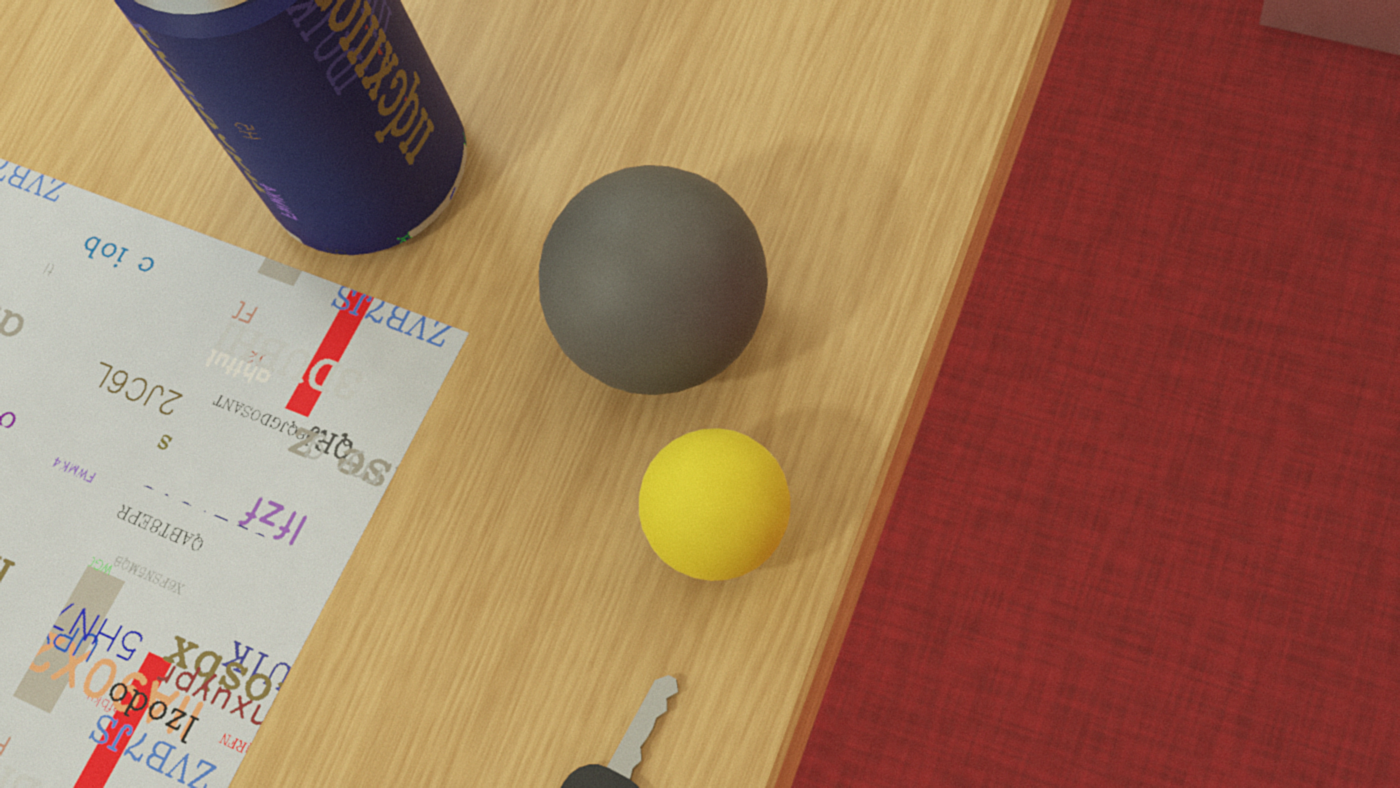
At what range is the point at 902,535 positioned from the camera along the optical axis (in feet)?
4.949

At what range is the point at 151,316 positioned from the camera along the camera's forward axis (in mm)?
608

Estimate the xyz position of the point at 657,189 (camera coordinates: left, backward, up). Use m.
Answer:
(0.012, -0.525, 0.057)

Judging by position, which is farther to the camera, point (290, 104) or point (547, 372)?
point (547, 372)

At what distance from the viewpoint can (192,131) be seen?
0.635 m

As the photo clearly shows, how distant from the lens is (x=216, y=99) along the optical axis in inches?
20.39

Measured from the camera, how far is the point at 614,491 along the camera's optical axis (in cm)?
56.0

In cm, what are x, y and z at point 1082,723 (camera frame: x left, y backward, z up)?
(-29.0, -142.8, -25.0)

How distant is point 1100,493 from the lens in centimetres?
149.7

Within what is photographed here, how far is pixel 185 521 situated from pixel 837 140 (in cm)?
23.5

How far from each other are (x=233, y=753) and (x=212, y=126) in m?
0.181

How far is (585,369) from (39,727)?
0.195 m

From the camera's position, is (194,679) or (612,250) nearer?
(612,250)

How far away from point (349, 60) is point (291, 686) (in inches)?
7.16

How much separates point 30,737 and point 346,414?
0.133 metres

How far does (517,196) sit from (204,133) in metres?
0.114

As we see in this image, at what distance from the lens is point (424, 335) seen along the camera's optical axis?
59.0 cm

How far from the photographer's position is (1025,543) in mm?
1491

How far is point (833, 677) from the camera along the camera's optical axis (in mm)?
1471

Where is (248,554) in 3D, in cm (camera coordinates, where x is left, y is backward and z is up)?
(13.7, -57.0, -4.9)
